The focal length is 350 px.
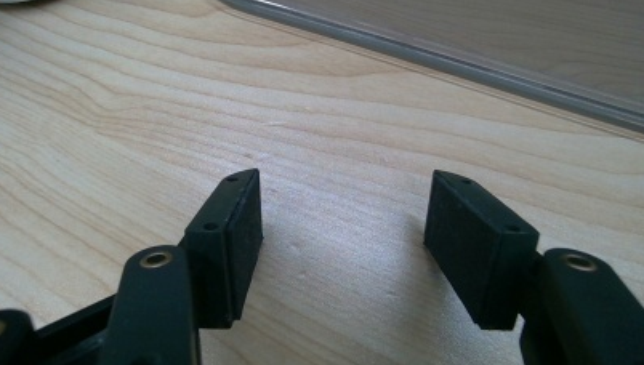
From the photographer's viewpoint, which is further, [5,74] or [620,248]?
[5,74]

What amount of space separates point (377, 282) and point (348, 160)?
4.4cm

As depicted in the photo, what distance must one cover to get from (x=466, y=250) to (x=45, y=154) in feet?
0.468

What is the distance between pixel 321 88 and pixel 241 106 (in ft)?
0.109

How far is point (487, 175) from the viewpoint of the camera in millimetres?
125

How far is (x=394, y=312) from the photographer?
10.0 centimetres

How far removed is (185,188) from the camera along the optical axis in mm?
119

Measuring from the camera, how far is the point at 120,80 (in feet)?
0.467

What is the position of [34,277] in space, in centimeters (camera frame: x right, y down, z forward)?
(-8.7, 2.9, 10.3)

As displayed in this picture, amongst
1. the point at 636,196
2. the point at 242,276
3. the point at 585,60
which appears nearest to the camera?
the point at 242,276

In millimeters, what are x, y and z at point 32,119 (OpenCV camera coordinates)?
(-111, -24, 132)

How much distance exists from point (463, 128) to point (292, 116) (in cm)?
6.6

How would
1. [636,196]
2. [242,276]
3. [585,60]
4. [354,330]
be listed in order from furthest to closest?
1. [585,60]
2. [636,196]
3. [354,330]
4. [242,276]

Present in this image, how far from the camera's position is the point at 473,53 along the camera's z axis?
0.510ft

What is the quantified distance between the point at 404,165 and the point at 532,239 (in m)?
0.064

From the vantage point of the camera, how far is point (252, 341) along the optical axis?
9.5cm

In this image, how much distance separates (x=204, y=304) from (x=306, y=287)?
0.128 ft

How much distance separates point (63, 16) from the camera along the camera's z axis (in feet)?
0.531

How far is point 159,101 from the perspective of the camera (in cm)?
13.7

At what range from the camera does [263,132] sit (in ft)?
0.431

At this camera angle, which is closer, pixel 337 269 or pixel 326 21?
pixel 337 269

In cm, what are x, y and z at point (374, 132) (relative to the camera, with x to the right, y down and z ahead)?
(2.0, -1.9, 13.3)
